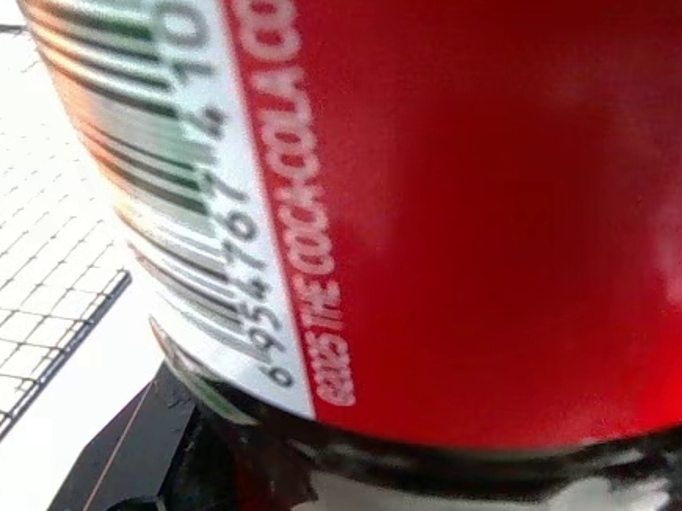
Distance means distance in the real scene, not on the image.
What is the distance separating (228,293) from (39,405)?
16.0 cm

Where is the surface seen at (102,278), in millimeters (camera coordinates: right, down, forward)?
(-85, 8, 231)

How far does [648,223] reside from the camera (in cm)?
4.0

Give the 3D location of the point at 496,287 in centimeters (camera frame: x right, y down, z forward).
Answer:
(1.1, 0.2, 4.3)

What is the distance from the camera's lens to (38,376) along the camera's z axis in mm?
196

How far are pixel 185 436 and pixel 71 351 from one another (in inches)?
6.11

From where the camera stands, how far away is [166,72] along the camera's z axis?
0.044m

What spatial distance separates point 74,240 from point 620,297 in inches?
9.41

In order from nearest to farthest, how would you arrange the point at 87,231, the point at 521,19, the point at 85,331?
the point at 521,19 < the point at 85,331 < the point at 87,231

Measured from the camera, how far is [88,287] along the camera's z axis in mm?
227

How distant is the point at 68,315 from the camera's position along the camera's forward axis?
217 mm

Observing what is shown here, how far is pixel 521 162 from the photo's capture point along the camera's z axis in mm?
38

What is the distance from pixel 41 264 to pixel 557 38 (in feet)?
0.783

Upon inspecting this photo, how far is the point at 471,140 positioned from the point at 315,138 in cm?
1.0

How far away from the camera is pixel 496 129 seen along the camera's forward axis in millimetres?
37

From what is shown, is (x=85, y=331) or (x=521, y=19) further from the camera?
(x=85, y=331)

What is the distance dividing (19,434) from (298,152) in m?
0.172

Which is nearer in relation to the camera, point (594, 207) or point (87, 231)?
point (594, 207)

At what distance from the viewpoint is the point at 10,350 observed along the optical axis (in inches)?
8.12

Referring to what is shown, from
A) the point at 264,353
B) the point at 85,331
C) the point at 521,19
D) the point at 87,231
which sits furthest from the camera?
the point at 87,231

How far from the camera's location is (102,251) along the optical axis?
243 mm

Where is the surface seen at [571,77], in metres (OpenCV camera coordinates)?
(0.013, -0.010, 0.035)

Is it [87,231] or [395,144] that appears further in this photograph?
[87,231]
